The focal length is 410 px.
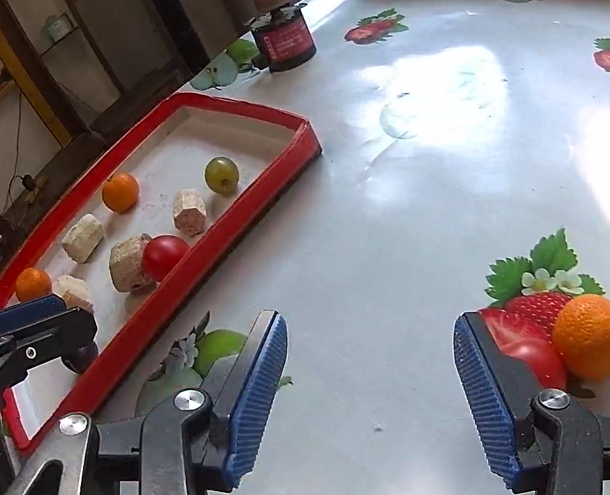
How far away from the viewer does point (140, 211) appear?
0.333 metres

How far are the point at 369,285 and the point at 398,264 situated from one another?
0.019 meters

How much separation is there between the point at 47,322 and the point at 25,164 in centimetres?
212.3

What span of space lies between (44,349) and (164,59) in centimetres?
216.4

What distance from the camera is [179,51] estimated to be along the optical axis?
1813 millimetres

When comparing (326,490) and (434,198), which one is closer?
(326,490)

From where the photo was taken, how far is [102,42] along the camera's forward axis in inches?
66.37

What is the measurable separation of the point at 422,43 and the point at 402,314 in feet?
0.918

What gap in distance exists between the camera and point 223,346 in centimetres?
22.2

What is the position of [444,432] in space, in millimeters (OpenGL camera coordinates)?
(55, -78, -151)

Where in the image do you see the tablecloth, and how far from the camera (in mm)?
[422,223], 221 mm

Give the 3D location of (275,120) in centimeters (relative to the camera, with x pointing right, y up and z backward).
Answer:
(-2.4, 9.5, -30.2)

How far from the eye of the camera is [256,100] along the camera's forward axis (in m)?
0.387

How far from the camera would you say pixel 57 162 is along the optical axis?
1.780 metres

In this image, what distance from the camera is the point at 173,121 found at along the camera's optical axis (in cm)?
40.1

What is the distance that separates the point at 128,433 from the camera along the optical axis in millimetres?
77

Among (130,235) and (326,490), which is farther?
(130,235)

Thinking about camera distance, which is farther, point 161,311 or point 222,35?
point 222,35
